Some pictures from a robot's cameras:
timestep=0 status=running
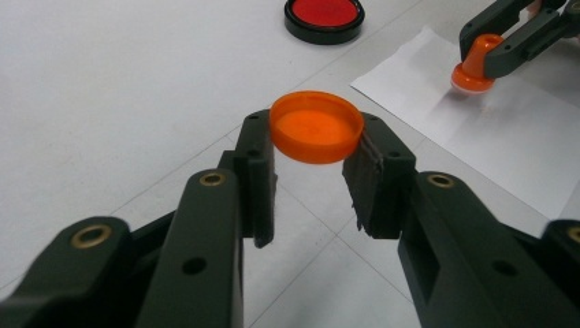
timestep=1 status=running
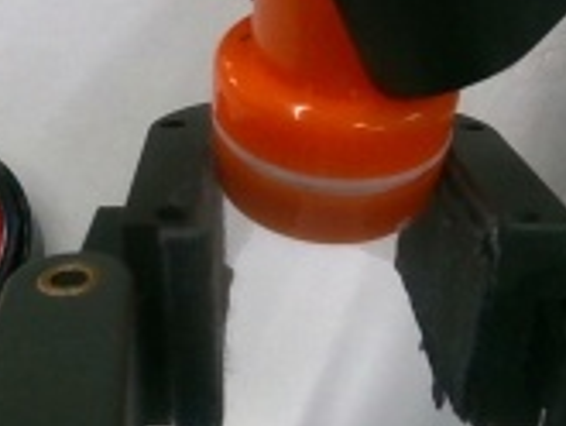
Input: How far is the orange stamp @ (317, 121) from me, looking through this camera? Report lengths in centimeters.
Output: 7.7
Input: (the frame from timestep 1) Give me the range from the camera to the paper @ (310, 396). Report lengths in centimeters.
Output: 15.9
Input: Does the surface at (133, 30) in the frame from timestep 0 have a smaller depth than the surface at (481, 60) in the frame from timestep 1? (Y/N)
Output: N
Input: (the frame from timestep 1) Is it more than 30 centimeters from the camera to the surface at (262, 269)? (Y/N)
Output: N
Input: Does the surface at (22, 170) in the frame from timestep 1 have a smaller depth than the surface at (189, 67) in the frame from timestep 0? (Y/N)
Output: Y
